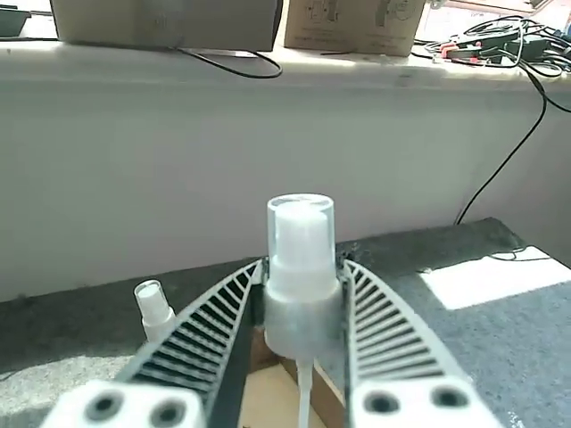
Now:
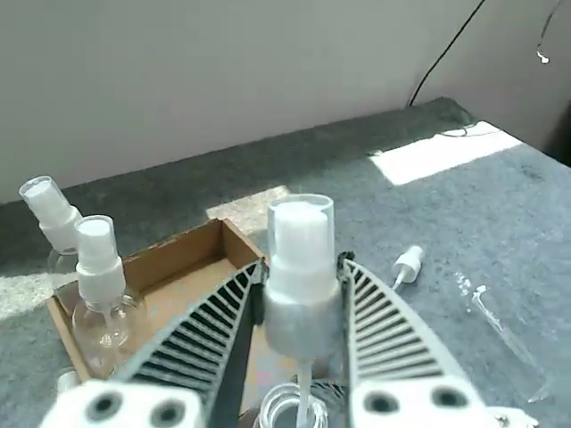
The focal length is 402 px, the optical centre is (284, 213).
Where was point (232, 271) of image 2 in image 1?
[285, 379]
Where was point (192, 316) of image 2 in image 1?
on the gripper
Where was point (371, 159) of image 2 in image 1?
[421, 276]
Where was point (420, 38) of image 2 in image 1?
[471, 167]
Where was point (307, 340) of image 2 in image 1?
moved
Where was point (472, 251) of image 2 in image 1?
[523, 385]
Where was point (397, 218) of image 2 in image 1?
[447, 341]
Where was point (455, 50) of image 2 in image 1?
[504, 178]
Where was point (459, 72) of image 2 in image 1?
[508, 197]
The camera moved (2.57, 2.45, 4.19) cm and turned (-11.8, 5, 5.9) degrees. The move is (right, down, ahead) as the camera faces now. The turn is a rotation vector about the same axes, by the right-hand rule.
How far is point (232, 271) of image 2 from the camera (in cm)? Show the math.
In image 1: (285, 379)
Lens distortion: small
With the camera's turn undone = (285, 379) rotated by (11.8, -5, -5.9) degrees = (263, 290)
Disparity in x = 263 - 232 = 31 px
Pixels from centre = 263 - 284 = -21 px
Depth = (focal length * move right - pixels from centre * move ahead) / disparity = (402 * 2.57 - (-21) * 4.19) / 31 = (1033.14 - (-87.99)) / 31 = 1121.13 / 31 = 36.2 cm
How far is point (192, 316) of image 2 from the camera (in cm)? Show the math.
In image 1: it moves with the camera, so can't triangulate
Estimated depth ≈ 10.6 cm
